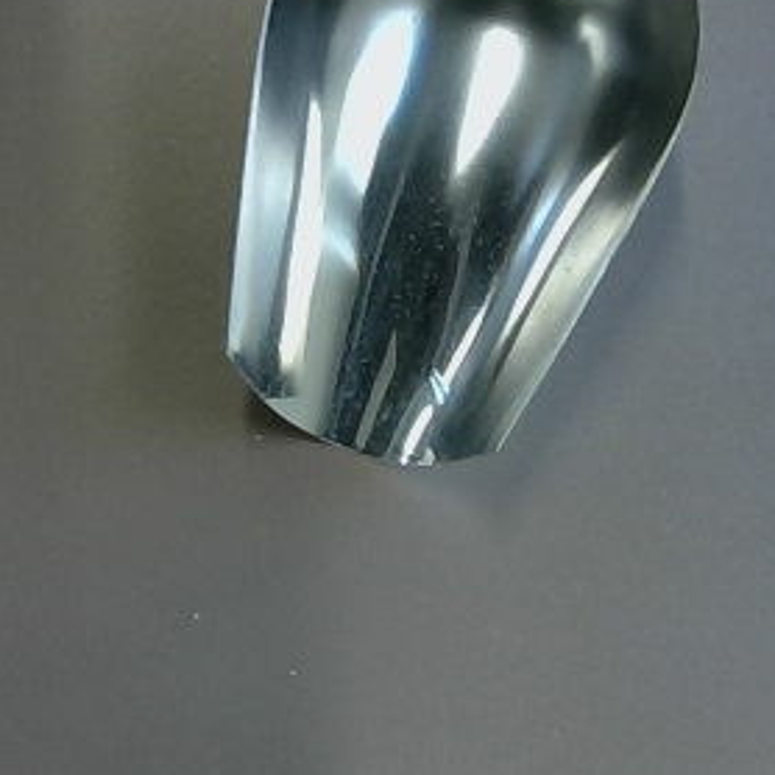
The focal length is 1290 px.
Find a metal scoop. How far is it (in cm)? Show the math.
Position in the image: (475, 71)
Opposite edges: (269, 8), (691, 68)
Size in the image = sqrt((691 - 269)**2 + (68 - 8)**2) = 426 px
Real size ~ 9.7 cm
Depth = focal length * real size / size in the image = 1290 * 9.7 / 426 = 29.4 cm
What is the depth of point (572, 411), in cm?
32.0
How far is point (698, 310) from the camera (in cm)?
32.2
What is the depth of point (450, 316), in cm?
30.1
